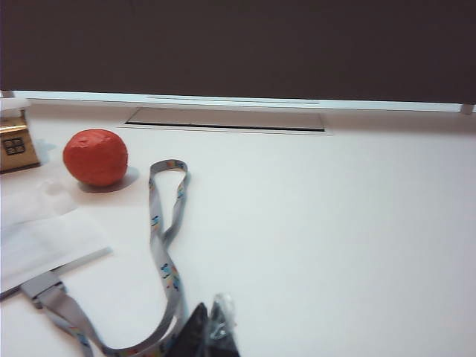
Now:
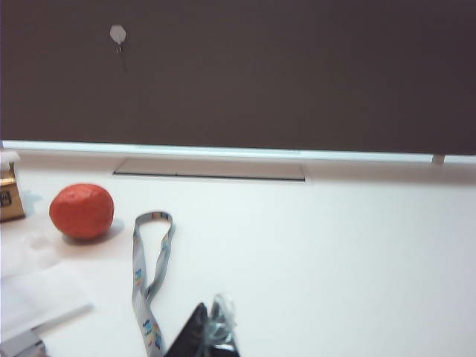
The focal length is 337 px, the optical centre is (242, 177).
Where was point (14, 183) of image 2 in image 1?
[26, 129]
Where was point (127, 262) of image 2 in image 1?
[143, 208]
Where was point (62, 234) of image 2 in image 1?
[77, 181]
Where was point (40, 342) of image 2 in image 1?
[60, 283]
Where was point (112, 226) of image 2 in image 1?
[127, 174]
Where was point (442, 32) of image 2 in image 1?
out of view
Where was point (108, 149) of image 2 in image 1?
[120, 99]
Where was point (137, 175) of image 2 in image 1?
[150, 125]
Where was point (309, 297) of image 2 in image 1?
[328, 244]
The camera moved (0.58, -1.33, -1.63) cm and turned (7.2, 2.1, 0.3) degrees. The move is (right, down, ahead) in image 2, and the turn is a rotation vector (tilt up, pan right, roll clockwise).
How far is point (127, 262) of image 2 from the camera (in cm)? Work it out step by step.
Match in image 1: (143, 208)
Lens distortion: small
With the camera's turn undone = (143, 208) rotated by (-7.2, -2.1, -0.3) degrees = (128, 253)
Disparity in y = 253 - 262 = -9 px, too small to triangulate
Estimated depth ≈ 39.7 cm
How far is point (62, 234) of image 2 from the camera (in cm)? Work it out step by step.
Match in image 1: (77, 181)
Lens distortion: small
With the camera's turn undone = (77, 181) rotated by (-7.2, -2.1, -0.3) degrees = (60, 225)
Disparity in y = 225 - 234 = -9 px, too small to triangulate
Estimated depth ≈ 44.8 cm
